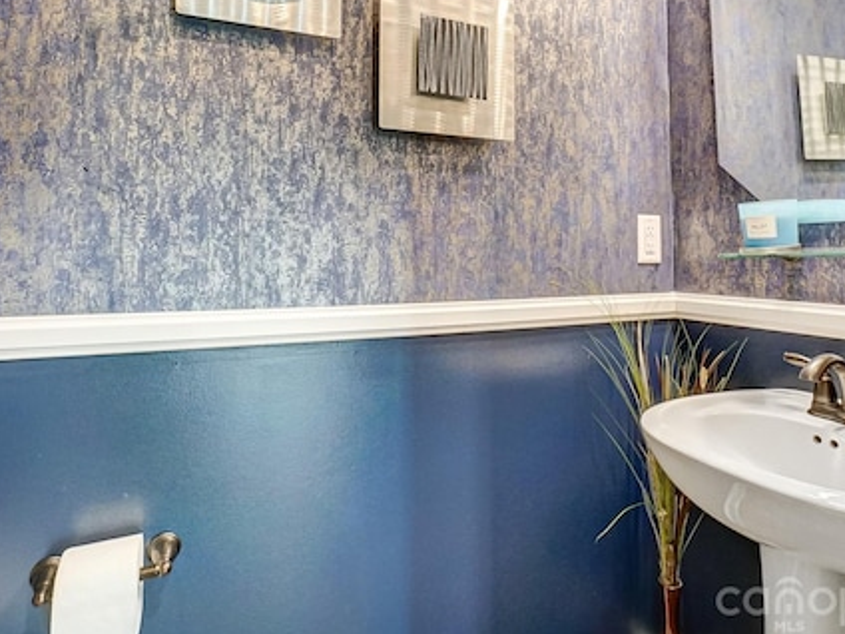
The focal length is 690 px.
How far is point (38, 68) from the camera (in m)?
0.92
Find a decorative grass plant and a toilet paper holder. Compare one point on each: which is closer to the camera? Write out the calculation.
Decorative grass plant: pixel (642, 395), depth: about 124.6 cm
Toilet paper holder: pixel (152, 571), depth: about 90.2 cm
Depths: 90.2 < 124.6
Closer: toilet paper holder
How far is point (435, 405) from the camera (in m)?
1.14
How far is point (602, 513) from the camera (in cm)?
127.9
